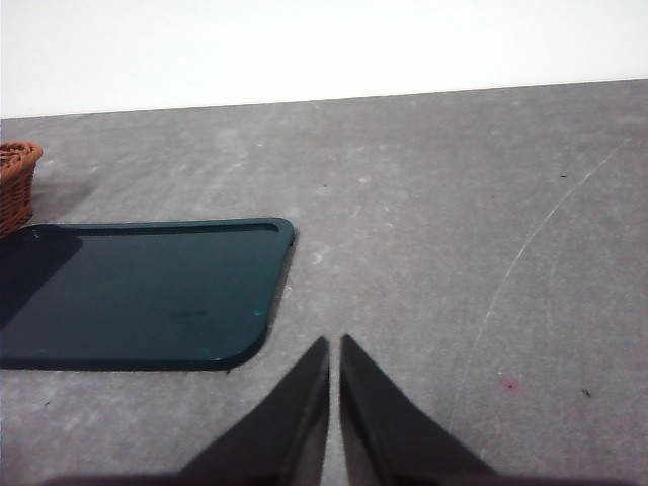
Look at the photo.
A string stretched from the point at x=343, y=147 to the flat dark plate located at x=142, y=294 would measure 29.7 cm.
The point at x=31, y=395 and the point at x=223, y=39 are 55.4 cm apart.
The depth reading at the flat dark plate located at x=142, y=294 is 33.4 cm.
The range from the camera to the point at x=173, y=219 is 42.9 cm.
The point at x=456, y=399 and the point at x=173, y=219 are 30.4 cm apart.
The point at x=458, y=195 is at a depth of 41.8 cm.
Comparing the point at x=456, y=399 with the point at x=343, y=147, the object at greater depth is the point at x=343, y=147.
